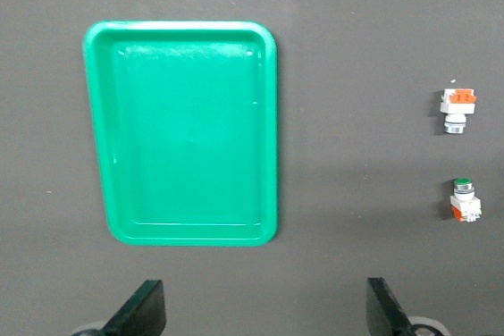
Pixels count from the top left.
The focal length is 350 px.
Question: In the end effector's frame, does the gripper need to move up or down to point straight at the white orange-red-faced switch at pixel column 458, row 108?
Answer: up

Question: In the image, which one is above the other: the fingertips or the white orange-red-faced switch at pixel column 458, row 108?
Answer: the white orange-red-faced switch at pixel column 458, row 108

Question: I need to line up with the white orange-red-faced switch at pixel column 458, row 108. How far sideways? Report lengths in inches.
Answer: right 9.9 inches

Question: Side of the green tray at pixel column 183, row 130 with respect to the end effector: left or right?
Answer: left

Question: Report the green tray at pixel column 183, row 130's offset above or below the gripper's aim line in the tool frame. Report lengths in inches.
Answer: up 3.6 inches

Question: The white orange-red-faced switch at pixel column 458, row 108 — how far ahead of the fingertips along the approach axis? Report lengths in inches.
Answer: about 13.4 inches

